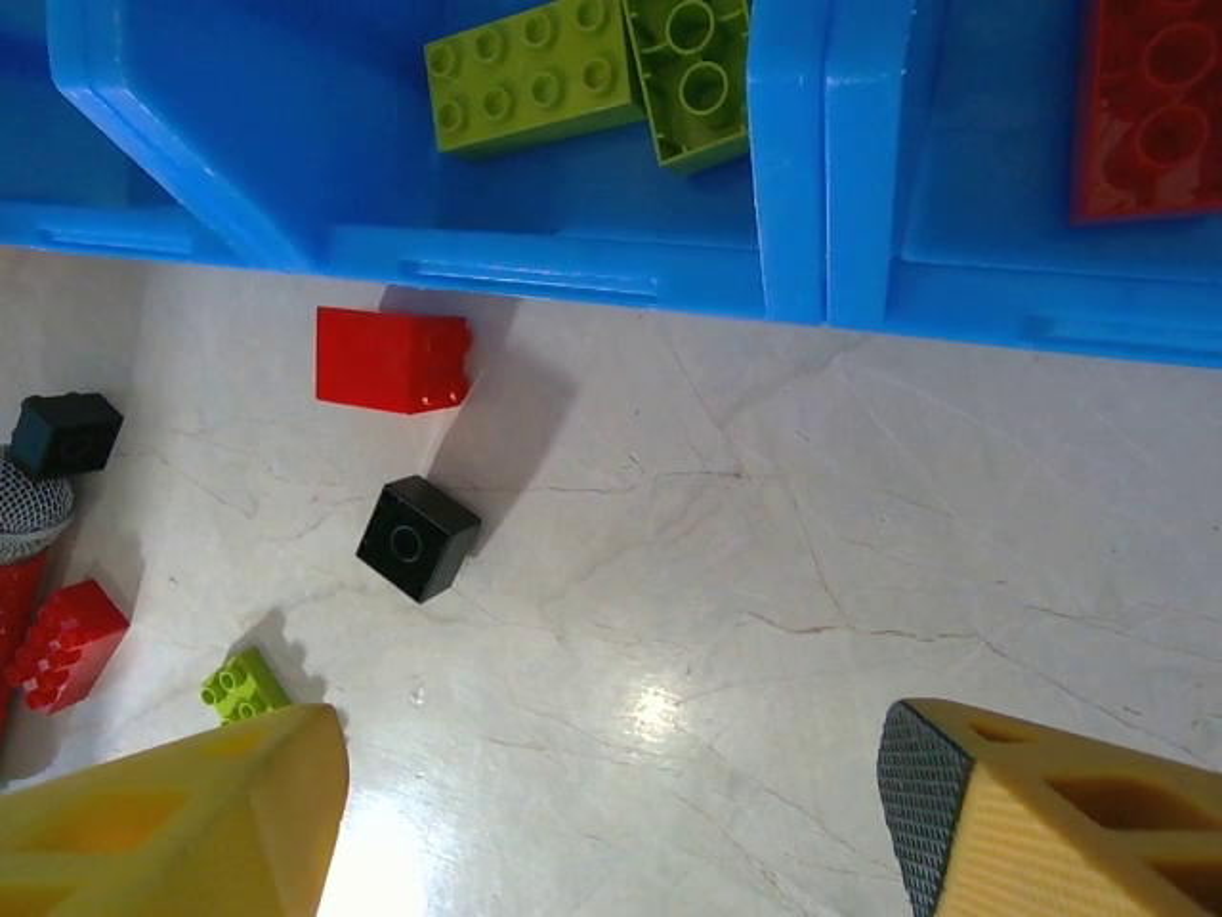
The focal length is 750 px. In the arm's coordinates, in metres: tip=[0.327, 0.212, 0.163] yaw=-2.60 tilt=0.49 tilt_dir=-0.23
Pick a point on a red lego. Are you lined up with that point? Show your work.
Red lego: at (384, 362)
Spot straight below the gripper: (783, 516)
Offset right in the picture ≈ -0.121 m
Offset up in the picture ≈ 0.049 m
Picture right, in the arm's axes = (cos(yaw), sin(yaw)) = (cos(-2.60), sin(-2.60)) = (-0.857, -0.516)
Picture up, in the arm's axes = (-sin(yaw), cos(yaw)) = (0.516, -0.857)
Move = offset right × picture right + offset up × picture up = -0.121 × (-0.857, -0.516) + 0.049 × (0.516, -0.857) = (0.129, 0.020) m
New position = tip + move = (0.327, 0.212) + (0.129, 0.020) = (0.456, 0.232) m
Distance to move = √(0.129² + 0.020²) = 0.131 m
Lined up (within 0.02 m)? 0.131 ≥ 0.02, so no
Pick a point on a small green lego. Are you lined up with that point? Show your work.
Small green lego: at (545, 75)
Spot straight below the gripper: (783, 516)
Offset right in the picture ≈ -0.064 m
Offset up in the picture ≈ 0.128 m
Picture right, in the arm's axes = (cos(yaw), sin(yaw)) = (cos(-2.60), sin(-2.60)) = (-0.857, -0.516)
Picture up, in the arm's axes = (-sin(yaw), cos(yaw)) = (0.516, -0.857)
Move = offset right × picture right + offset up × picture up = -0.064 × (-0.857, -0.516) + 0.128 × (0.516, -0.857) = (0.121, -0.077) m
New position = tip + move = (0.327, 0.212) + (0.121, -0.077) = (0.448, 0.135) m
Distance to move = √(0.121² + (-0.077)²) = 0.143 m
Lined up (within 0.02 m)? 0.143 ≥ 0.02, so no
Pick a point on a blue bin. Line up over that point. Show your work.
Blue bin: at (44, 190)
Spot straight below the gripper: (783, 516)
Offset right in the picture ≈ -0.268 m
Offset up in the picture ≈ 0.115 m
Picture right, in the arm's axes = (cos(yaw), sin(yaw)) = (cos(-2.60), sin(-2.60)) = (-0.857, -0.516)
Picture up, in the arm's axes = (-sin(yaw), cos(yaw)) = (0.516, -0.857)
Move = offset right × picture right + offset up × picture up = -0.268 × (-0.857, -0.516) + 0.115 × (0.516, -0.857) = (0.289, 0.040) m
New position = tip + move = (0.327, 0.212) + (0.289, 0.040) = (0.616, 0.252) m
Distance to move = √(0.289² + 0.040²) = 0.292 m
Already lined up (within 0.02 m)? 0.292 ≥ 0.02, so no
